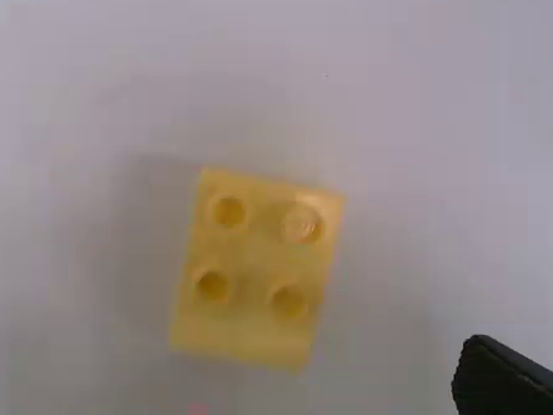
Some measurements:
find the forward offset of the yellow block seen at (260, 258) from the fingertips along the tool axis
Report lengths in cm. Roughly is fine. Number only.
2
